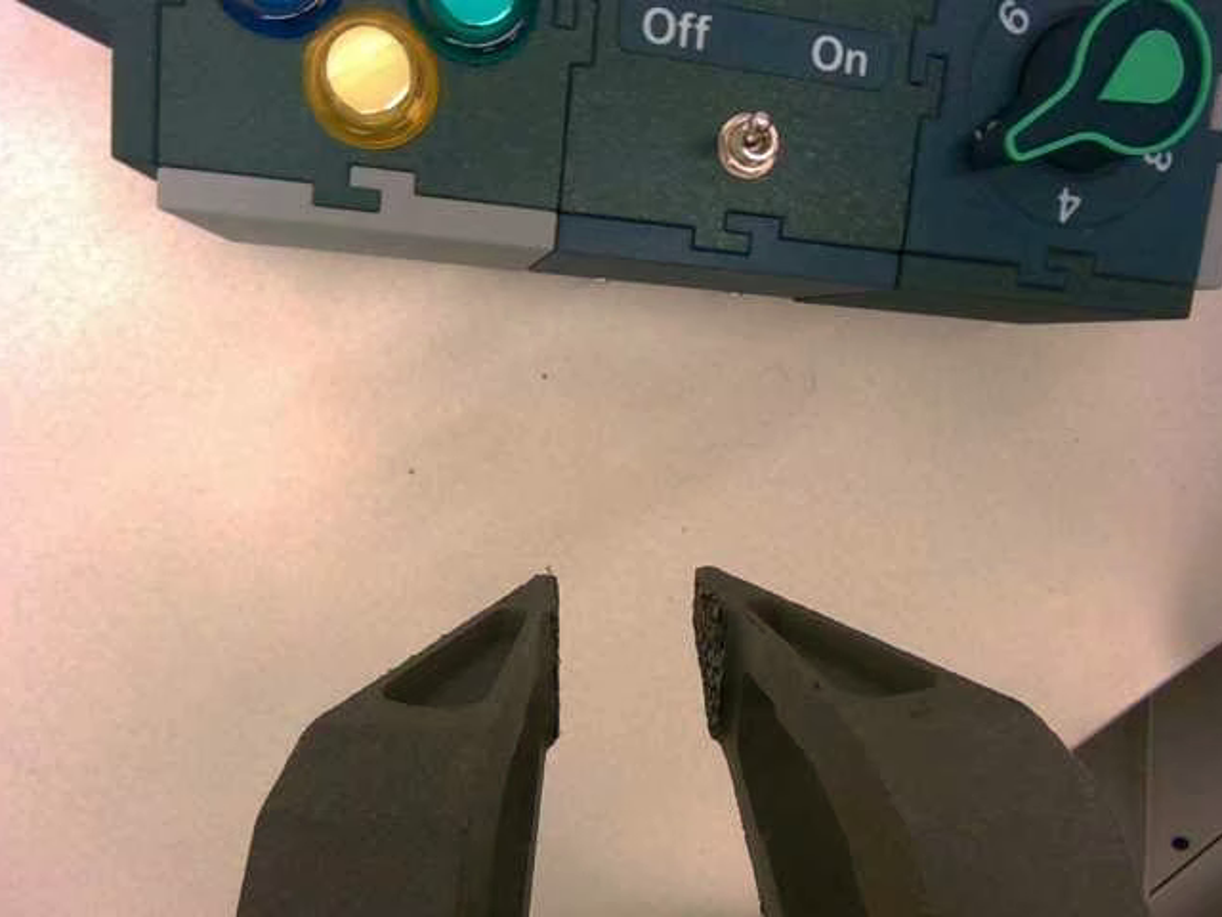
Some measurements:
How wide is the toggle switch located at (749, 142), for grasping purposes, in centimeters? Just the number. 1.8
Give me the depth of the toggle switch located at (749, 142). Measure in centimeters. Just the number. 22.5
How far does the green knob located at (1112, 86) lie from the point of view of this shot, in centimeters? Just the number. 21.9
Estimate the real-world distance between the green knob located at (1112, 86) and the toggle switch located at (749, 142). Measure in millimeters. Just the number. 97
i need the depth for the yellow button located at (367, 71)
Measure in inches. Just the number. 7.9
